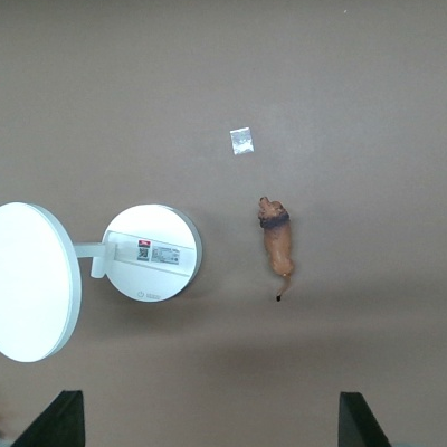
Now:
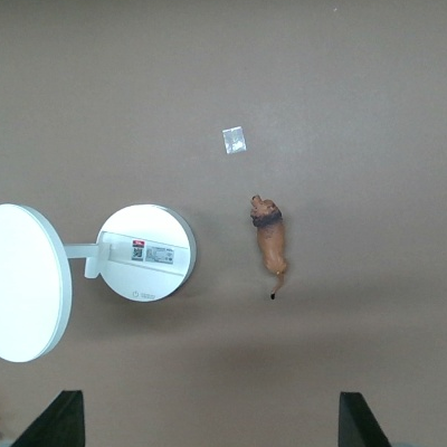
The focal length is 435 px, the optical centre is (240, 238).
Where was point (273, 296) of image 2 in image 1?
[278, 298]
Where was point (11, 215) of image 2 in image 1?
[21, 213]
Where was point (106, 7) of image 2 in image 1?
[115, 6]
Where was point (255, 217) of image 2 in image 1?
[262, 218]
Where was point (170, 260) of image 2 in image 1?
[176, 261]
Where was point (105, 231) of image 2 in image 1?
[111, 231]
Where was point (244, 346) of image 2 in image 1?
[249, 348]
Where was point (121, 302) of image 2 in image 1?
[126, 302]
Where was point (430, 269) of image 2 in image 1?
[437, 273]
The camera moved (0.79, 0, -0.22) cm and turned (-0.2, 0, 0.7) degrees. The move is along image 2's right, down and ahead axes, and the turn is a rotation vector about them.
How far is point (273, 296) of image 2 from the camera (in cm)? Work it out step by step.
Same point in image 1: (278, 298)
Lens distortion: small
With the camera's turn undone = (278, 298) rotated by (0.2, 0, -0.7) degrees = (279, 296)
Shift in x = 279 - 273 = 6 px, too small to triangulate
Estimated depth ≈ 54.4 cm
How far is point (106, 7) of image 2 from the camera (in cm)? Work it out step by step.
Same point in image 1: (115, 6)
Lens distortion: small
With the camera's turn undone = (115, 6) rotated by (0.2, 0, -0.7) degrees = (112, 6)
Shift in x = 112 - 106 = 6 px, too small to triangulate
Estimated depth ≈ 53.4 cm
